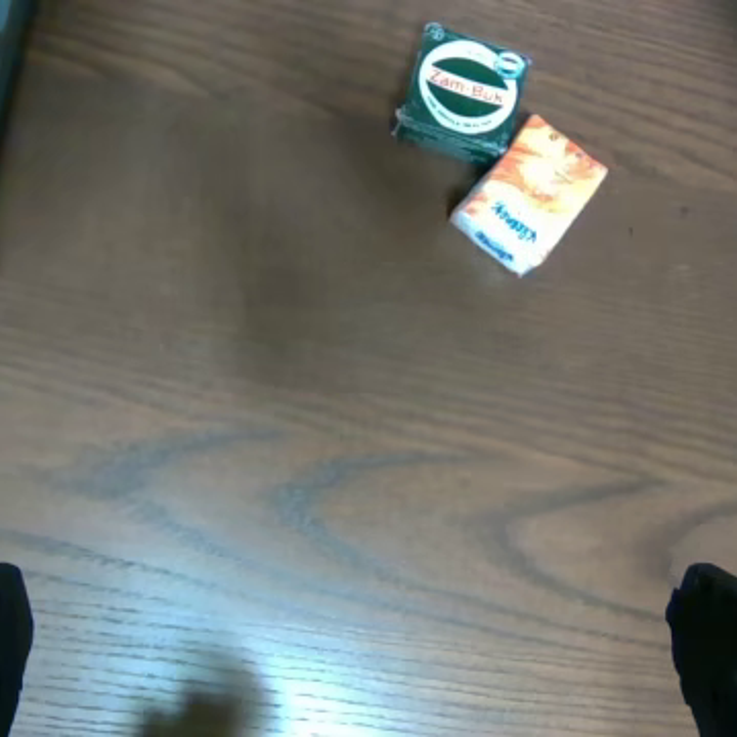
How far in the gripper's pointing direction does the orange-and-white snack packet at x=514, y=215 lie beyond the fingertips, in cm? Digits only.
28.3
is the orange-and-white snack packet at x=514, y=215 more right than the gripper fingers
yes
